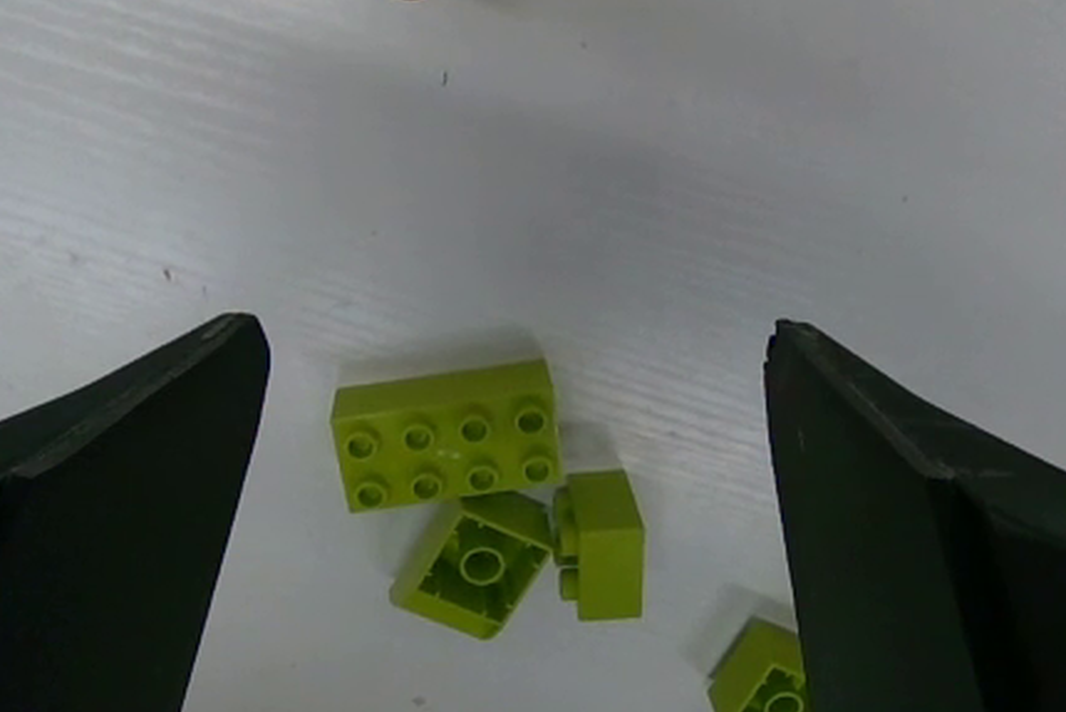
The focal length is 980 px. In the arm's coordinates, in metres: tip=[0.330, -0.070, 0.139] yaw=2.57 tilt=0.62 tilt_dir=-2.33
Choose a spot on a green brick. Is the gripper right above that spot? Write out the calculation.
Green brick: pixel (435, 437)
Where the gripper would land: (457, 169)
Gap right in the picture ~ -0.008 m
Gap up in the picture ~ -0.073 m
Picture right, in the arm's axes = (cos(yaw), sin(yaw)) = (cos(2.57), sin(2.57)) = (-0.841, 0.541)
Picture up, in the arm's axes = (-sin(yaw), cos(yaw)) = (-0.541, -0.841)
Move = gap right * picture right + gap up * picture up = -0.008 * (-0.841, 0.541) + (-0.073) * (-0.541, -0.841) = (0.046, 0.057) m
Target = tip + move = (0.330, -0.070) + (0.046, 0.057) = (0.376, -0.013) m
Length of the move = sqrt(0.046**2 + 0.057**2) = 0.073 m
Lined up (within 0.02 m)? 0.073 >= 0.02, so no
